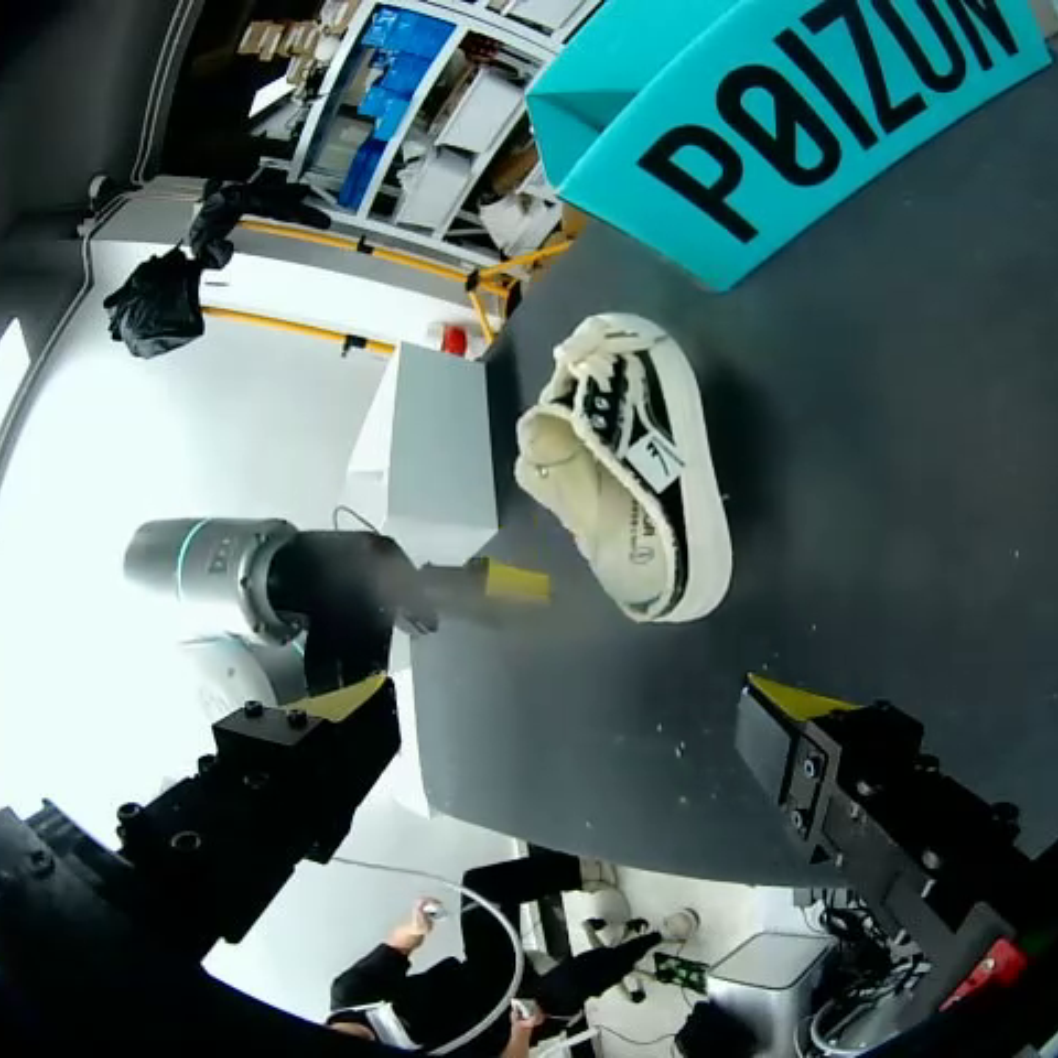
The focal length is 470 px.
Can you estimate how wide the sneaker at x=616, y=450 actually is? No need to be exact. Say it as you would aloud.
twelve centimetres
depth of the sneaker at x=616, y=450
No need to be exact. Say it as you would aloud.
twenty-eight centimetres
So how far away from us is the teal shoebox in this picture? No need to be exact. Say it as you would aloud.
twenty centimetres
